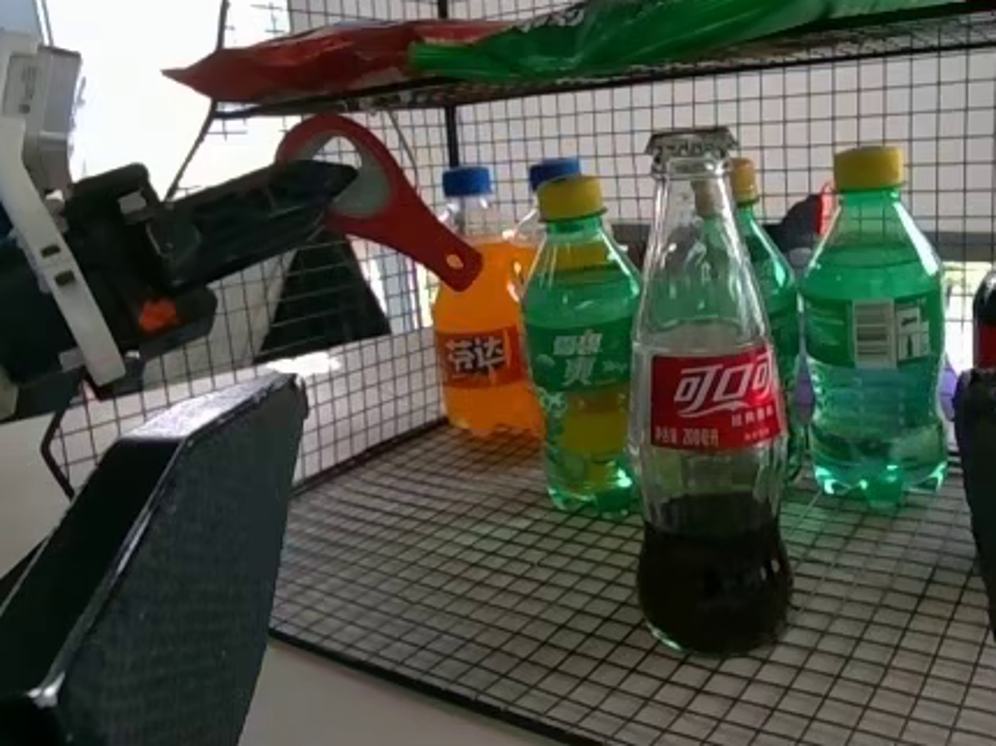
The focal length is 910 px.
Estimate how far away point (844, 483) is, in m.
0.405
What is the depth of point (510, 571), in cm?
38.7
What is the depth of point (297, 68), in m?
0.363
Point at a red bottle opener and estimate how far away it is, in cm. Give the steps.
Pixel: (378, 207)
Edges: (347, 235), (408, 182)
Size in pixels = √((408 − 347)² + (235 − 182)²) = 81 px
True size ≈ 3.9 cm
Depth = focal length × true size / size in pixels = 910 × 3.9 / 81 = 43.8 cm
